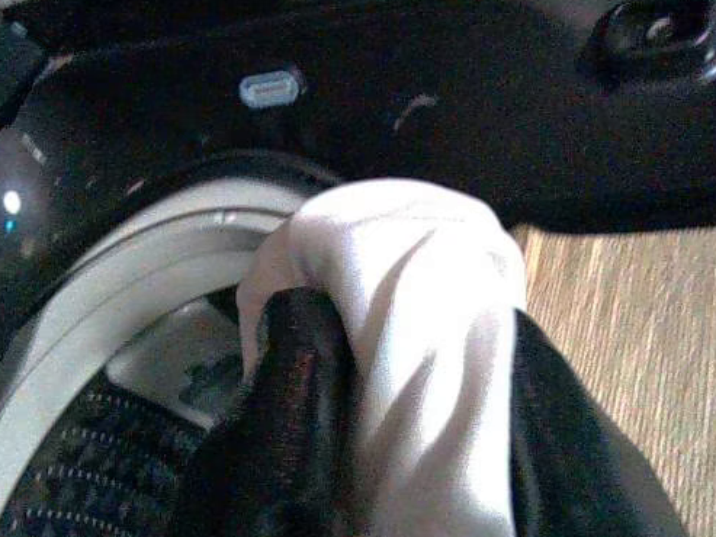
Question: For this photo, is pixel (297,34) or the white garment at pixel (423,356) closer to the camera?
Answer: The white garment at pixel (423,356).

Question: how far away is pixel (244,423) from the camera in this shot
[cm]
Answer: 6.6 cm.

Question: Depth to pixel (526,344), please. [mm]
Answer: 73 mm.

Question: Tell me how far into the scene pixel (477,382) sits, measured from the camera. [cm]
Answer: 6.8 cm.

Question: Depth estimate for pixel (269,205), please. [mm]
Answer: 348 mm.

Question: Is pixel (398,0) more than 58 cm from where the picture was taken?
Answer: No.

